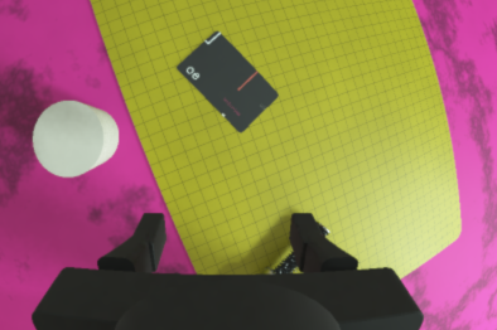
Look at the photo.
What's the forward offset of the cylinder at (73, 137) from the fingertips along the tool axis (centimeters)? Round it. 6 centimeters.
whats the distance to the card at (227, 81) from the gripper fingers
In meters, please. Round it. 0.17 meters.
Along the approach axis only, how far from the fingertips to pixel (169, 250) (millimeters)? 118 millimeters.
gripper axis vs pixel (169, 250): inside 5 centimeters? No.
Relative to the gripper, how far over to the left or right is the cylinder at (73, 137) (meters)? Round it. 0.10 meters left.
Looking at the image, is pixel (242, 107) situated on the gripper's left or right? Right.
